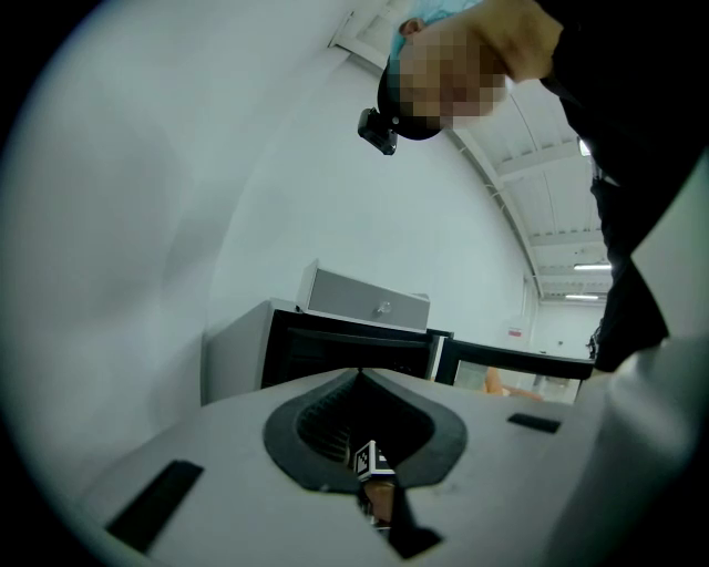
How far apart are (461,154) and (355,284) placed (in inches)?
71.51

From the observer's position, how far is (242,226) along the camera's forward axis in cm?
43.2

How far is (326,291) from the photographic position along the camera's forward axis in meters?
0.234

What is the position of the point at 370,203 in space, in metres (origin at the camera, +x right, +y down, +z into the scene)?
(0.064, -0.333, 0.661)

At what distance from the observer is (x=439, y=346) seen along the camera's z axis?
0.352m

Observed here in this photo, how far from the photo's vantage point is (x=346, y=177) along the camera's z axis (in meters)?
0.607

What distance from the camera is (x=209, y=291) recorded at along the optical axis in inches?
15.21

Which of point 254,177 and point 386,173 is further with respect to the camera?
point 386,173

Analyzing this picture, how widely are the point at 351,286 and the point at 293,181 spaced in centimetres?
48.7

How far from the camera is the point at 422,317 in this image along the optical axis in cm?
32.7

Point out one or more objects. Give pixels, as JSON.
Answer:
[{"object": "fridge", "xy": [332, 342]}]

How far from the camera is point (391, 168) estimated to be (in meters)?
0.729

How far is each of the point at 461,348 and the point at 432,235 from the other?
0.703 m

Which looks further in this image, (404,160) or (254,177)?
(404,160)

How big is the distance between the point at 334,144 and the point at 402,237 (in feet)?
1.666

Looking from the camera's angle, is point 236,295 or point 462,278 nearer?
point 236,295

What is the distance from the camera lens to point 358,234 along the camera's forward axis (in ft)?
2.064

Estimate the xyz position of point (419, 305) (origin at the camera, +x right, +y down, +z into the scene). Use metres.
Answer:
(0.128, 0.046, 0.321)
